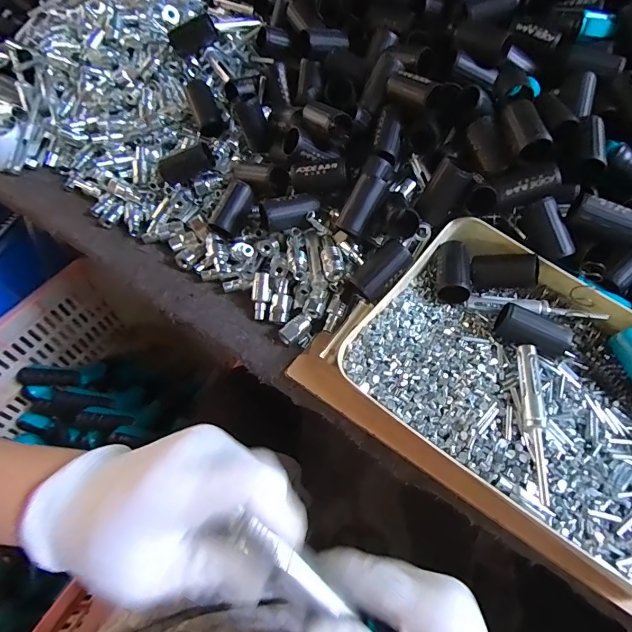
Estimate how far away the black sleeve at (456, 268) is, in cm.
40.4
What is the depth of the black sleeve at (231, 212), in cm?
45.4
